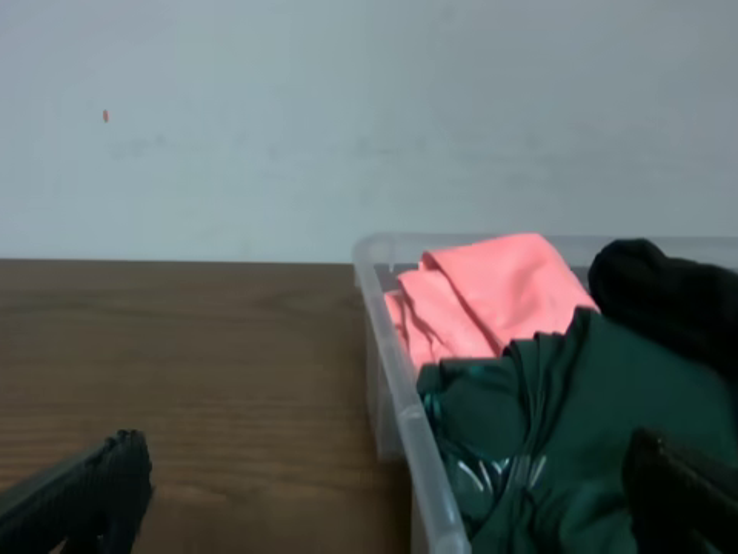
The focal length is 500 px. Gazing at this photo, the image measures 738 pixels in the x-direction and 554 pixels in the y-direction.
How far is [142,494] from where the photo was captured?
94mm

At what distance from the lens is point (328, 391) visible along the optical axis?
41.1 centimetres

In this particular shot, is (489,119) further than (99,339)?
Yes

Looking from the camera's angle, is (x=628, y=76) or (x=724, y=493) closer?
(x=724, y=493)

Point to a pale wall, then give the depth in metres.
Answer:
(342, 125), 0.567 metres

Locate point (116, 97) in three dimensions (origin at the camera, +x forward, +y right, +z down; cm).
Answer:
(53.1, -26.8, -19.0)

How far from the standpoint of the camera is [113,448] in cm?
8.5

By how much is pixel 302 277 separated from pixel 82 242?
262 millimetres

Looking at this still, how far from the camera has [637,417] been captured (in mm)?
215

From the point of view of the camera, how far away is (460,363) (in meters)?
0.227

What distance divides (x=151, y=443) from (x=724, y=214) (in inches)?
29.51

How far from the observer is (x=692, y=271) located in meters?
0.296

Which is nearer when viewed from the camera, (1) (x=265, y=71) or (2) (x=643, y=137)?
(1) (x=265, y=71)

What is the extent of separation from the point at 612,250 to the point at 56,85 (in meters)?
0.557

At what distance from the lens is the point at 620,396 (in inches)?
8.57

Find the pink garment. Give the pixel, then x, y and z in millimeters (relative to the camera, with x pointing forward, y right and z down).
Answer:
(488, 293), at (305, 73, 10)

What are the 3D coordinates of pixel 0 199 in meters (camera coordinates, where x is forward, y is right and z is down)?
(0.561, -0.412, -0.087)

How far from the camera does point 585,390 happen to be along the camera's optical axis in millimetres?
217

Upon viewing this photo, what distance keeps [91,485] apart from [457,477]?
6.29 inches
